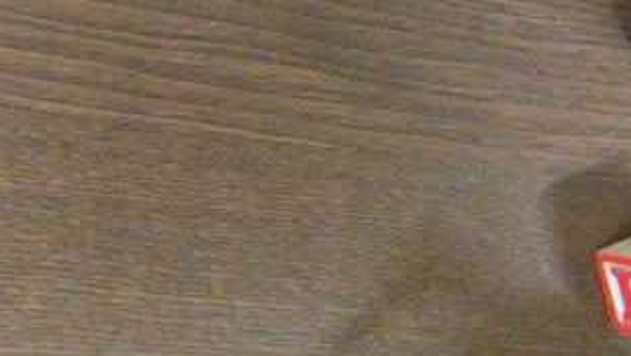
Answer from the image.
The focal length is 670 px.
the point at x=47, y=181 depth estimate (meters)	0.19
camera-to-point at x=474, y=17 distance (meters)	0.23
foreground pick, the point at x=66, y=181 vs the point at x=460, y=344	point at x=66, y=181
